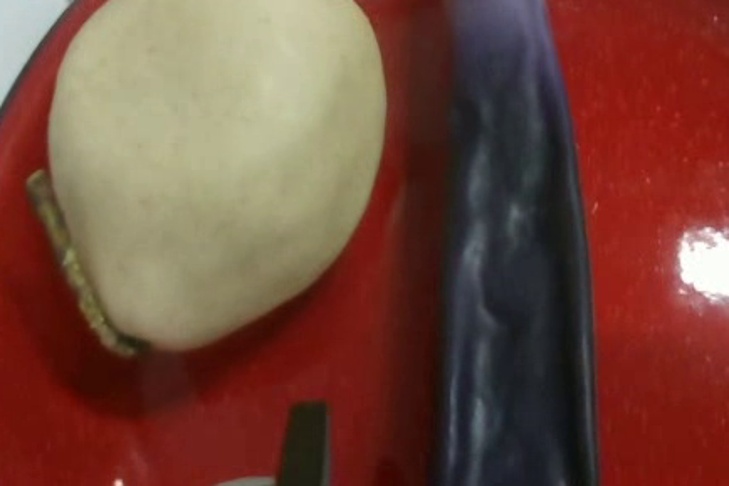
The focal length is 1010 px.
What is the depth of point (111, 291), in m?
0.205
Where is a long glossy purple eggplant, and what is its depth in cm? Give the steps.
Position in the image: (519, 476)
Endpoints: (449, 230), (585, 230)
Span in pixels = 585 - 449 = 136 px
Physical span ~ 3.0 cm
Distance = focal length * physical span / span in pixels = 1010 * 3.0 / 136 = 22.3 cm
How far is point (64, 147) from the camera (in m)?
0.207
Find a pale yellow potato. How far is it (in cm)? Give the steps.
Position in the image: (220, 106)
Endpoints: (64, 213), (378, 56)
Span in pixels = sqrt((378 - 64)**2 + (213 - 56)**2) = 351 px
Physical span ~ 7.4 cm
Distance = focal length * physical span / span in pixels = 1010 * 7.4 / 351 = 21.3 cm
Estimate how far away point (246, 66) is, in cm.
19.9
